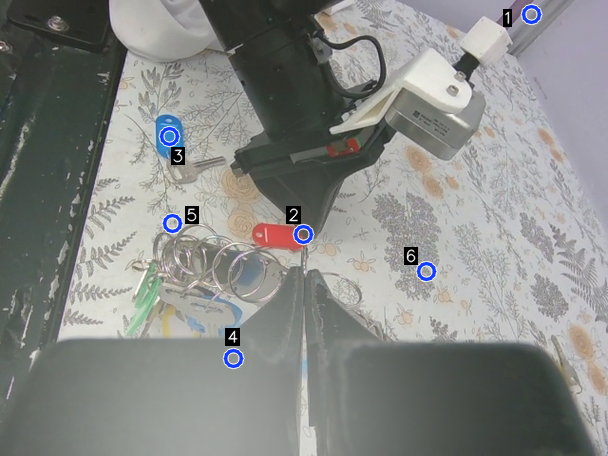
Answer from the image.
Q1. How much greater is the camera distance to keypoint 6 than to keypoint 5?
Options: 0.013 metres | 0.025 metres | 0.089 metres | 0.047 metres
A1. 0.089 metres

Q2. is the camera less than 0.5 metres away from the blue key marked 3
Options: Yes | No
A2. Yes

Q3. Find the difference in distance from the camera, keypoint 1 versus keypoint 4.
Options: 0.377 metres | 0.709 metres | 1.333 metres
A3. 0.709 metres

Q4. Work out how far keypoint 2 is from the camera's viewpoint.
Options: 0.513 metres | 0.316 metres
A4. 0.316 metres

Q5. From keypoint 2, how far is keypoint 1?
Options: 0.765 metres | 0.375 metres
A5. 0.765 metres

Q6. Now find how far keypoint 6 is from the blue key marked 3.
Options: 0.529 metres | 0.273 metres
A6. 0.273 metres

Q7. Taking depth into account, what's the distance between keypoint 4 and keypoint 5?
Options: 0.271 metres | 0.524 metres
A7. 0.271 metres

